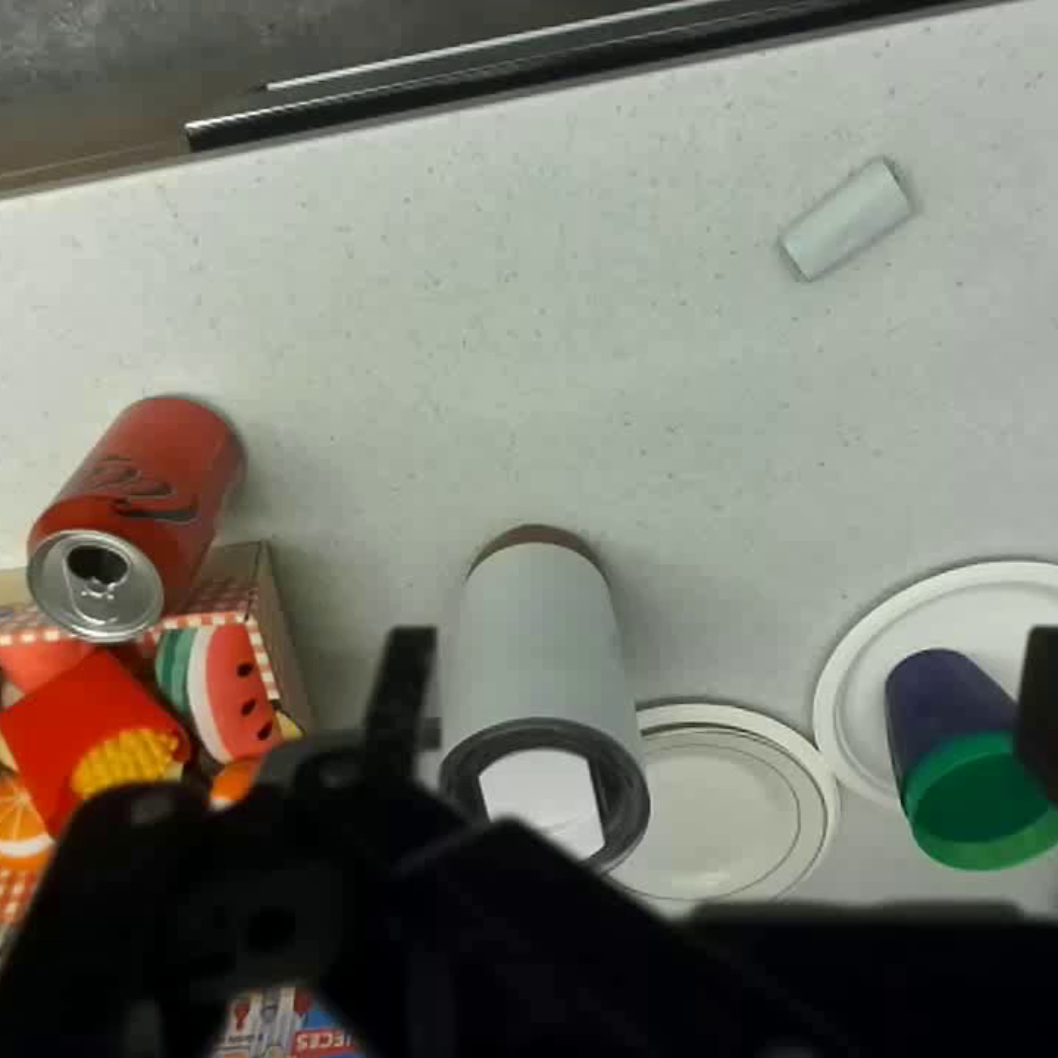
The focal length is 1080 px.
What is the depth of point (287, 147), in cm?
47.2
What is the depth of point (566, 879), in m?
0.092
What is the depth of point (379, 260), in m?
0.495
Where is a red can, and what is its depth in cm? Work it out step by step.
Position in the image: (125, 526)
Edge pixels: (76, 471), (199, 567)
Apparent size = sqrt((199 - 76)**2 + (567 - 471)**2) = 156 px
Actual size ~ 6.5 cm
Depth = focal length * actual size / apparent size = 1080 * 6.5 / 156 = 45.0 cm
